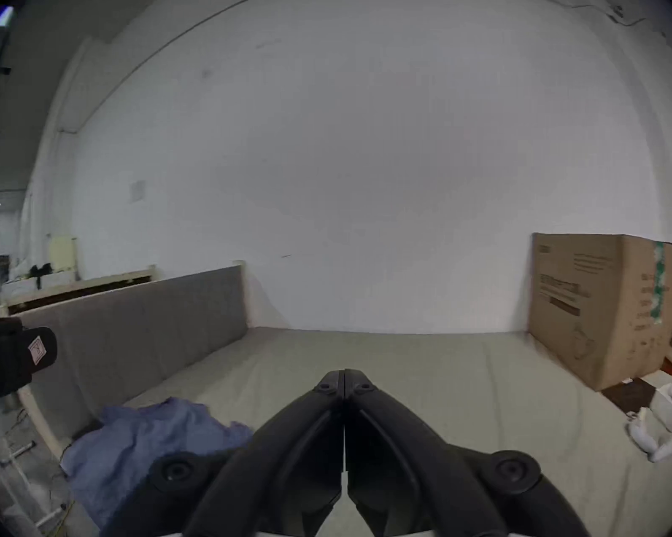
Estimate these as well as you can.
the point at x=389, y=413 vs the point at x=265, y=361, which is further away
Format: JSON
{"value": "point at x=265, y=361"}
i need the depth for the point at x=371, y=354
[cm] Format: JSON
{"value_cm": 90.9}
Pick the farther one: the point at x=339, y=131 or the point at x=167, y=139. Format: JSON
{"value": "point at x=167, y=139"}
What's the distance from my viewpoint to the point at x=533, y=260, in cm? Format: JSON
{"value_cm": 91.3}
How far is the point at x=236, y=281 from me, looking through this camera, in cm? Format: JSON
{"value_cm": 119.5}
